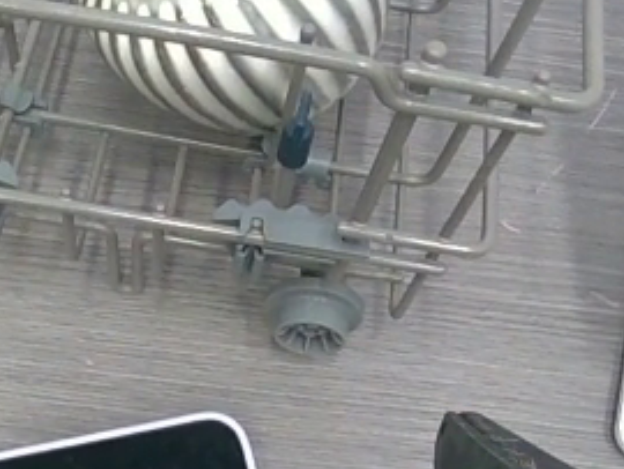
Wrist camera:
- Tell me the distance from the viewpoint to the surface at (109, 384). Use m.
- 0.326 metres
- Does the surface at (410, 354) fall at a range of less than 0.6 metres from the camera?
- Yep
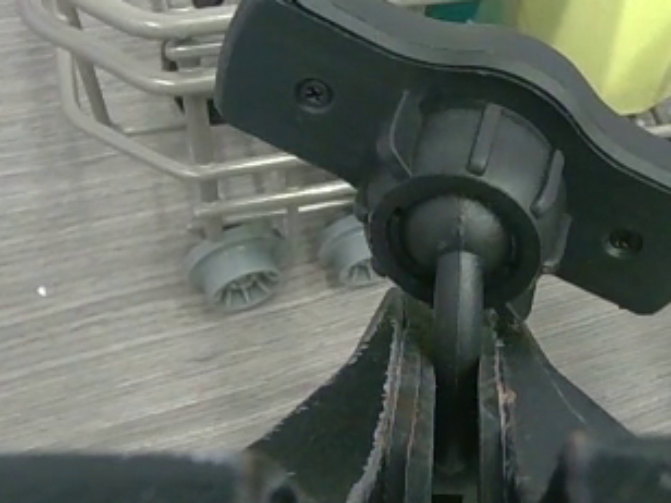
- Tell me the distance from the viewpoint to the surface at (486, 18). Use m.
- 0.266 metres
- Does the surface at (323, 194) fall at a range of less than 0.13 metres from the camera?
- Nope
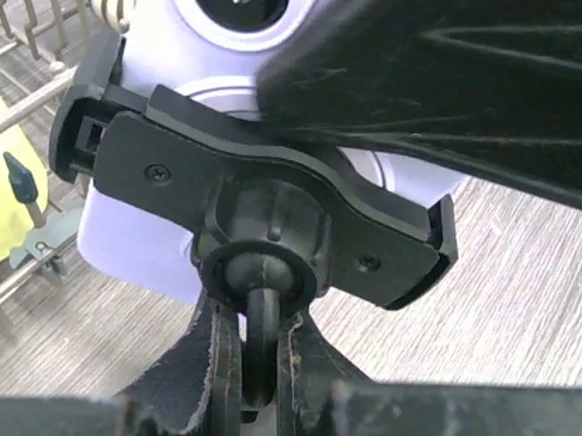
- Tell me the distance from the viewpoint to the surface at (378, 42). Use m.
- 0.081 metres
- Does the surface at (204, 107) fall at a range of less than 0.2 metres from the camera?
- Yep
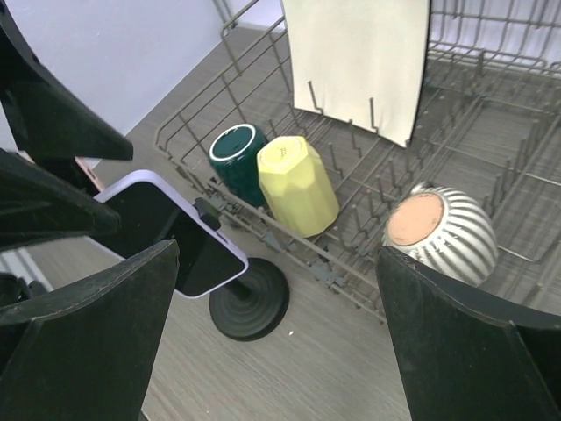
- Tell me the distance from the viewpoint to the surface at (127, 98). Use m.
- 0.808 metres
- Does the surface at (31, 227) fall at a range of less than 0.1 metres from the camera?
- Nope
